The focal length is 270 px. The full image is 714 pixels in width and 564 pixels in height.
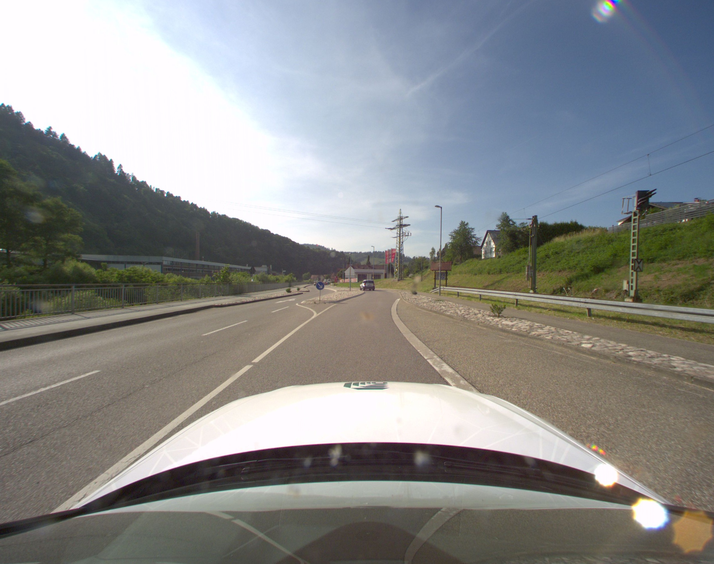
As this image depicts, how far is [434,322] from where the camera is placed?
9.19 m

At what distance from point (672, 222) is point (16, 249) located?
359 feet

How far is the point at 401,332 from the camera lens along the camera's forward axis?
7752 millimetres

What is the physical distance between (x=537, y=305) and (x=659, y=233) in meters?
20.5

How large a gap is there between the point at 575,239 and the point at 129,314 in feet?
146

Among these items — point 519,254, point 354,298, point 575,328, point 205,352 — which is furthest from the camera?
point 519,254

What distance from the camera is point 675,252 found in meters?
19.4

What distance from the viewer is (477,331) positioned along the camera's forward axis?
305 inches

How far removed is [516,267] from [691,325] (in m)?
37.7

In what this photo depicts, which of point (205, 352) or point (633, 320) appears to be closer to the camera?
point (205, 352)

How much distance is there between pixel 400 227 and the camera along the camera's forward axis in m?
49.7

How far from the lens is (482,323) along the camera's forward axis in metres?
8.59

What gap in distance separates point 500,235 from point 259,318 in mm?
62596

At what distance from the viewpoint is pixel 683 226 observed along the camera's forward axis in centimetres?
2134

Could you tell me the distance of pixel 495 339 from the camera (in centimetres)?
670

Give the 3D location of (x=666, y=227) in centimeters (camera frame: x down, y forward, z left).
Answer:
(-446, 2277, -2598)

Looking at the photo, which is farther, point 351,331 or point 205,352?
point 351,331

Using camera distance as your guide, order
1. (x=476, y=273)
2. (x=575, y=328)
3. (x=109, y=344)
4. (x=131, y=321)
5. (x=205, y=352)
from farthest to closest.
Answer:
(x=476, y=273) → (x=131, y=321) → (x=575, y=328) → (x=109, y=344) → (x=205, y=352)

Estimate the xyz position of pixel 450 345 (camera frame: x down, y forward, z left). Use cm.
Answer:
(144, 603, -200)

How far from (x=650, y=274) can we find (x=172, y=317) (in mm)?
30116

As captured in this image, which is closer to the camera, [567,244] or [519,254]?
[567,244]

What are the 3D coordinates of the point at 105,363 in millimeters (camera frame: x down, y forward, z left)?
(1564, 5079, 4885)

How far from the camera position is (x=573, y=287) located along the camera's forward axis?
24.9m
